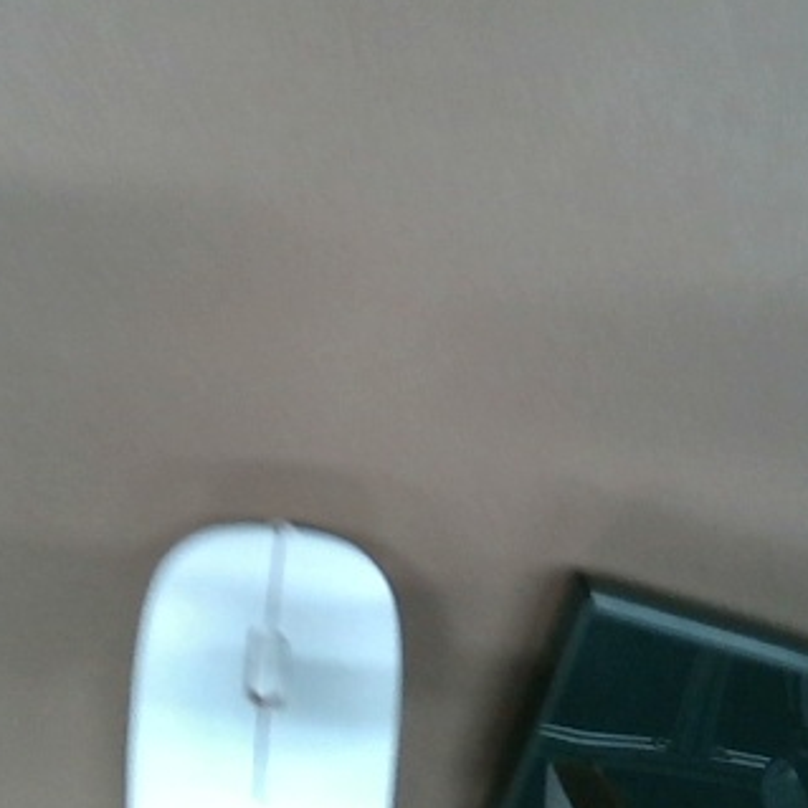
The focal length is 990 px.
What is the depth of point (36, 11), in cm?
19.4
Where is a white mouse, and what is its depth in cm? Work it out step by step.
Position in the image: (264, 735)
Endpoints: (131, 733), (396, 751)
Size in the image = √((396 − 131)² + (751 − 733)²) = 266 px
Real size ≈ 5.7 cm
Depth = focal length × real size ÷ size in the image = 990 × 5.7 ÷ 266 = 21.2 cm
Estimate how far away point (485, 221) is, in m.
0.198
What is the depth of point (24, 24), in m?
0.195
